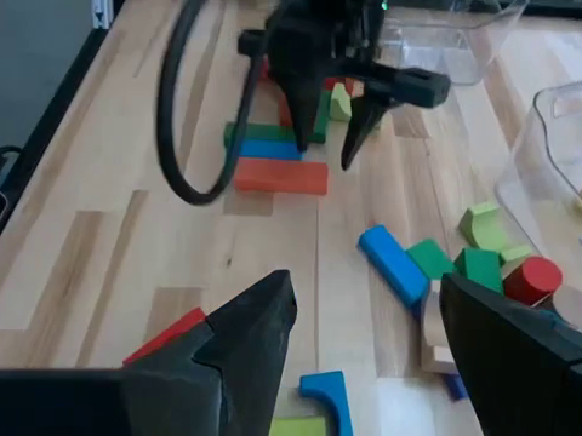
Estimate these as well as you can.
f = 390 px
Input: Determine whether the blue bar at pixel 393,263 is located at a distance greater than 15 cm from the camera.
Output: yep
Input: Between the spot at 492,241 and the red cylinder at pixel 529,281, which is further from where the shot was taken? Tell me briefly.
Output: Farther: the spot at 492,241
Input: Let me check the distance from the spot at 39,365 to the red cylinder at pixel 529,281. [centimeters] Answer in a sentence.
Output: I get 36.3 cm.
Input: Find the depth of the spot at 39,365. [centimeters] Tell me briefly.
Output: About 30.2 cm from the camera.
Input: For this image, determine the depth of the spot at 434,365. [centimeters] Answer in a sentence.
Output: It's 26.2 cm away.
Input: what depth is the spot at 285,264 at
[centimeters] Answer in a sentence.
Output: The depth is 34.6 cm.
